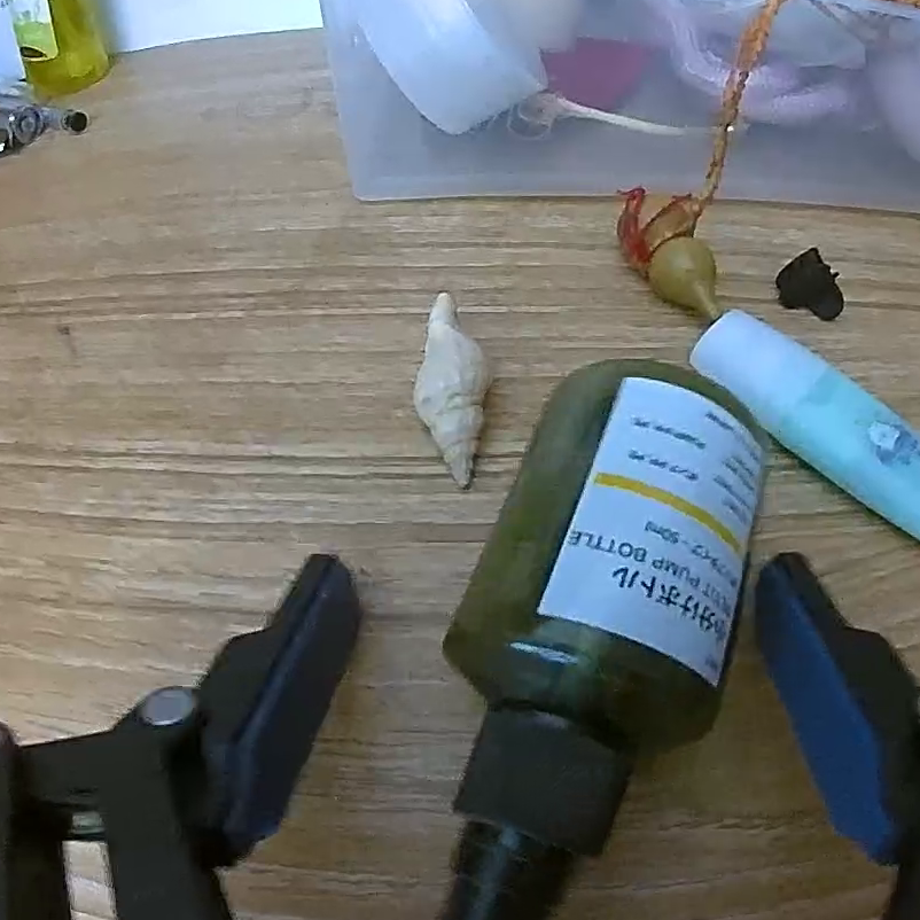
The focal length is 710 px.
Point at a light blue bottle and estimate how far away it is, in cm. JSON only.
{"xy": [797, 396], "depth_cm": 14.5}
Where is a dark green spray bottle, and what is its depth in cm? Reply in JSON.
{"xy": [593, 624], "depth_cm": 8.4}
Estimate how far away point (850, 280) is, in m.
0.193
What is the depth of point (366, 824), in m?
0.097
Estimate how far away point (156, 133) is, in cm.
22.4
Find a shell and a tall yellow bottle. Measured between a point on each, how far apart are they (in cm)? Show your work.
Shell: at (453, 375), depth ≈ 14.3 cm
Tall yellow bottle: at (45, 39), depth ≈ 22.4 cm
Offset across the image ≈ 25.7 cm
Depth offset = 22.4 - 14.3 = 8.1 cm
Distance = √(offset across the image² + depth offset²) = √(25.7² + 8.1²) = 26.9 cm
